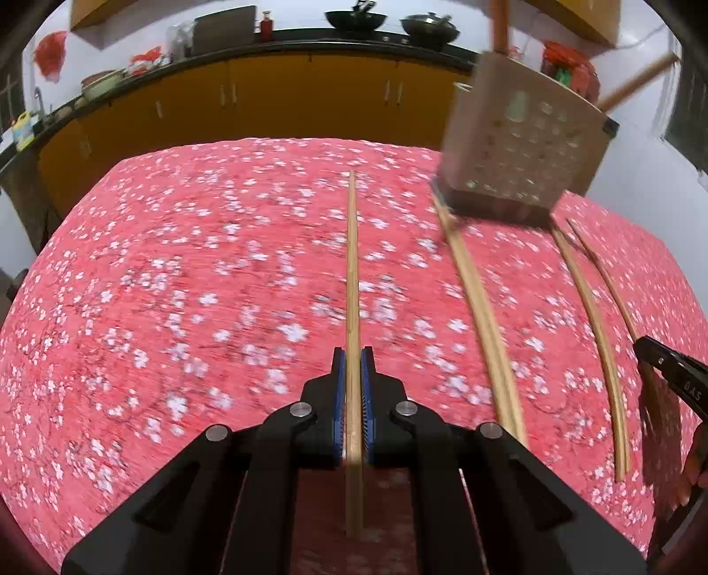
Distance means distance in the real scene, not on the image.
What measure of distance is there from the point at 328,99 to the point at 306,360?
1.267 meters

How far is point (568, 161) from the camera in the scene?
16.8 cm

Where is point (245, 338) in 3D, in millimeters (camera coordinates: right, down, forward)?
(-56, 27, 133)

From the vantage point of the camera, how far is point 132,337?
122 millimetres

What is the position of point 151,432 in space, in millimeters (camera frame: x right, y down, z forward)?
(-99, 72, 92)

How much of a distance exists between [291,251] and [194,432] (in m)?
0.124

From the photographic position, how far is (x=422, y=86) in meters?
0.977

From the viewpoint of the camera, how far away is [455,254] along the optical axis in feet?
0.604

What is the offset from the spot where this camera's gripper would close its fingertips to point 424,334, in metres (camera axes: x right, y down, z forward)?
(0.039, -0.009, 0.014)

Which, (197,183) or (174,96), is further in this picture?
(174,96)

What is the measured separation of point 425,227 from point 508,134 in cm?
10.3

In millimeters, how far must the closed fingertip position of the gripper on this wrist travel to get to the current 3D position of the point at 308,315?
34

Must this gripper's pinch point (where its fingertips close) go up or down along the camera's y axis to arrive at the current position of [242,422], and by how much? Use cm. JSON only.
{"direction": "down", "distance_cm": 2.7}

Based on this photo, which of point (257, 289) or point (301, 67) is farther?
point (301, 67)

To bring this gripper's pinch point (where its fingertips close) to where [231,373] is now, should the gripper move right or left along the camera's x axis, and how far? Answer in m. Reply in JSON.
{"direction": "left", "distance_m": 0.059}

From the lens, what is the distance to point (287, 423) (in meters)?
0.067

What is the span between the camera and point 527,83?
4.68 inches

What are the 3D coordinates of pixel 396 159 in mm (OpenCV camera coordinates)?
(48, -141, 277)

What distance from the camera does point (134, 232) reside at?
17.7 centimetres

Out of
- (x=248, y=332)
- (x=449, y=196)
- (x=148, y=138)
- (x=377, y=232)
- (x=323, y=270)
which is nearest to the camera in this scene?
(x=248, y=332)

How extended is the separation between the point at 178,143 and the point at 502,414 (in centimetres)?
161.8

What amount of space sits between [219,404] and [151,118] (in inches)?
62.32

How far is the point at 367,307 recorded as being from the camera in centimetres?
15.3

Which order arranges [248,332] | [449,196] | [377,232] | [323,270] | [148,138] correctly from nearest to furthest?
[248,332], [323,270], [377,232], [449,196], [148,138]

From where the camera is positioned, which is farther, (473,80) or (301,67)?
(301,67)

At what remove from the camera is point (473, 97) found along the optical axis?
0.147 metres

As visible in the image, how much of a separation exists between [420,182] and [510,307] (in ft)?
0.492
